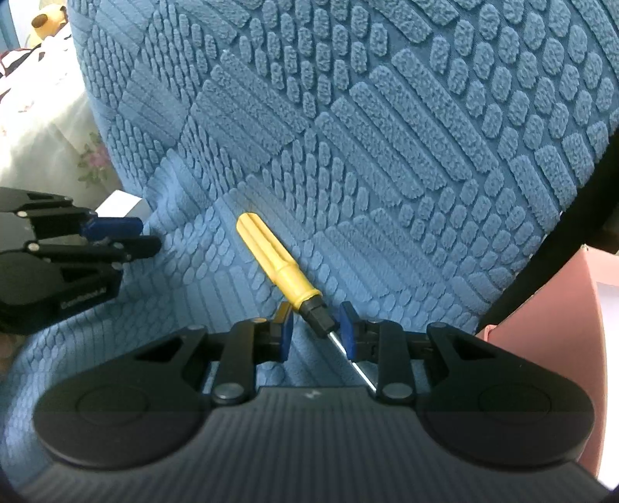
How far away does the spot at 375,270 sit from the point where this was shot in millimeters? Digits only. 188
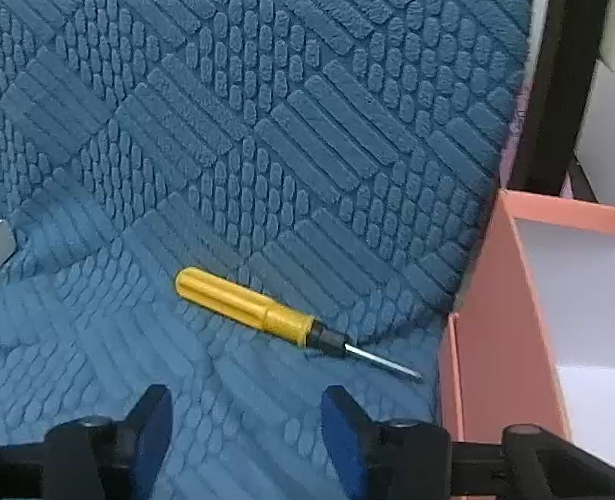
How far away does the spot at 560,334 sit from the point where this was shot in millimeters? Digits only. 306
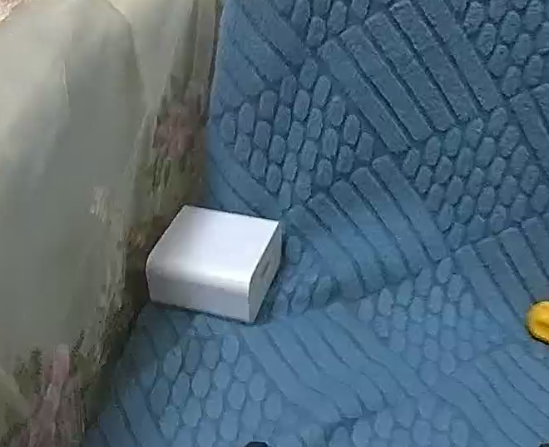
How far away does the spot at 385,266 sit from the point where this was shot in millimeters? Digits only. 308
